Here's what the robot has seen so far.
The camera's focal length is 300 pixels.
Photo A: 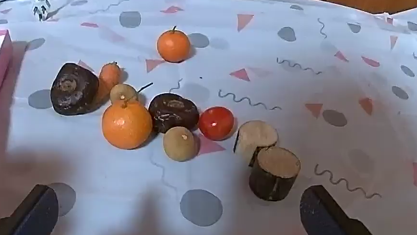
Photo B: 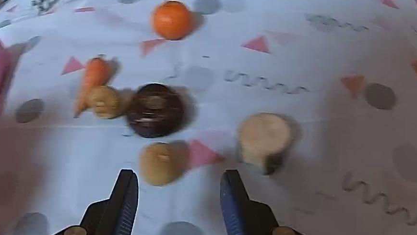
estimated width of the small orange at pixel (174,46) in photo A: 1.6 in.
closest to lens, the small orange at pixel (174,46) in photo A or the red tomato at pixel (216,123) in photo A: The red tomato.
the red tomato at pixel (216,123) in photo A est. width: 1.3 in.
